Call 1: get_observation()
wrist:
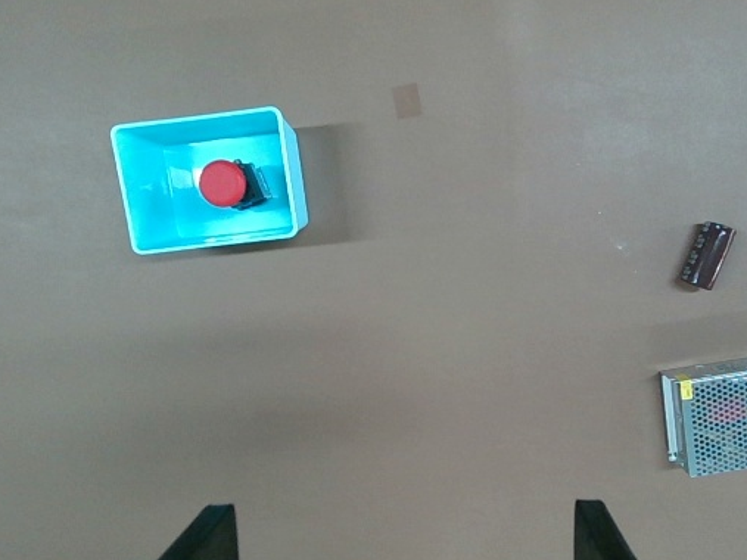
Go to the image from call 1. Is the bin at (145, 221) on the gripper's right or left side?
Left.
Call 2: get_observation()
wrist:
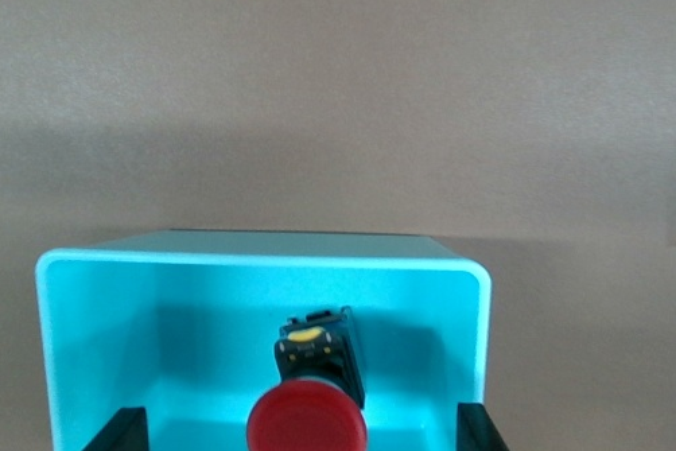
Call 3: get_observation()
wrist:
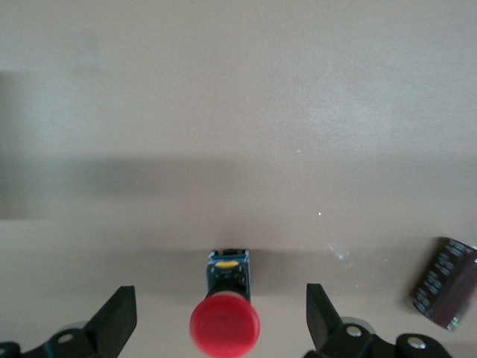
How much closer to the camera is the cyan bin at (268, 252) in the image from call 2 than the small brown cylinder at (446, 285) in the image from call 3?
1.3 in.
